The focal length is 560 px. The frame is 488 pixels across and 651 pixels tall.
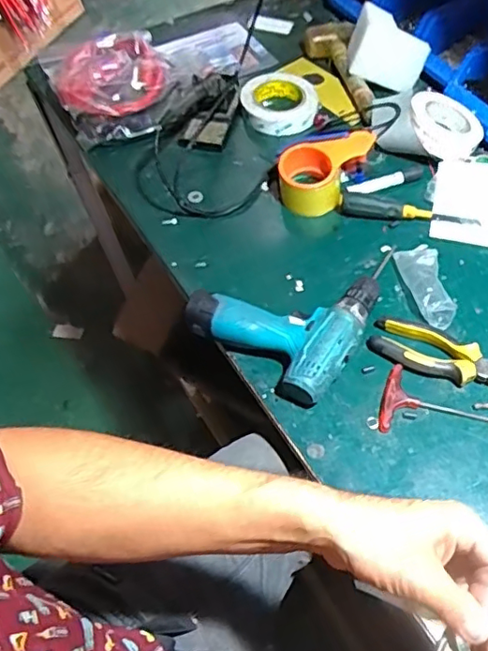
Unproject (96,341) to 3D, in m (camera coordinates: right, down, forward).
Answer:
(-0.387, 0.062, 1.664)

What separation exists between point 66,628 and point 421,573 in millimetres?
219

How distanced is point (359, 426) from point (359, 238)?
302 millimetres

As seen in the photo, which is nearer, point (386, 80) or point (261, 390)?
point (261, 390)

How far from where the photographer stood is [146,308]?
44.60 inches

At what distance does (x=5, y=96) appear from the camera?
1.980 metres

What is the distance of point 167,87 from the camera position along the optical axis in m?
0.951

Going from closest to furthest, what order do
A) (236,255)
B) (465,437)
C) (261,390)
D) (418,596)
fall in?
(418,596)
(465,437)
(261,390)
(236,255)

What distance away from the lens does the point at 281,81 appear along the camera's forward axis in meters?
0.975

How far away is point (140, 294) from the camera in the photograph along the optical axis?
1.153 m

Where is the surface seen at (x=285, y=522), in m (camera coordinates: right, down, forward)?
(0.029, 0.132, 0.360)

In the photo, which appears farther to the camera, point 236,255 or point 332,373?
point 236,255

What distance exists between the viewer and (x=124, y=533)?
1.256ft

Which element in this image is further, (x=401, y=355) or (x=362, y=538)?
(x=401, y=355)

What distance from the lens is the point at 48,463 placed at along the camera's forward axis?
15.12 inches

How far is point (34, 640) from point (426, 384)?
0.489 meters

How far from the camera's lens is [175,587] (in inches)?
22.34

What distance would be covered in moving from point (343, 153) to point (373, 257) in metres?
0.167

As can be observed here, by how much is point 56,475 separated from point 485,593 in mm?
297

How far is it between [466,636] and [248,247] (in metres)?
0.590

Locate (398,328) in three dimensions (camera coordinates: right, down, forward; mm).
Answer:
(197, 7, 686)

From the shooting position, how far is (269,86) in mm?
968

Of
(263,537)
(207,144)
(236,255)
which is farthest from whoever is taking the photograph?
(207,144)
